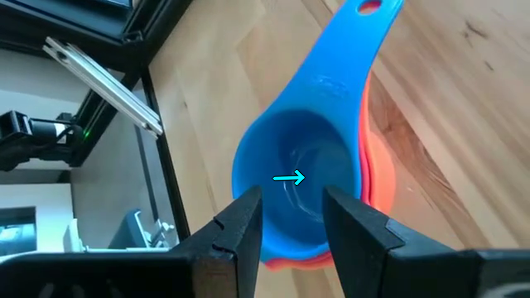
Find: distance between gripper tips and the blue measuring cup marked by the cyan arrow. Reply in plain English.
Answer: Straight-line range from the fingertips to the blue measuring cup marked by the cyan arrow: 4.4 cm.
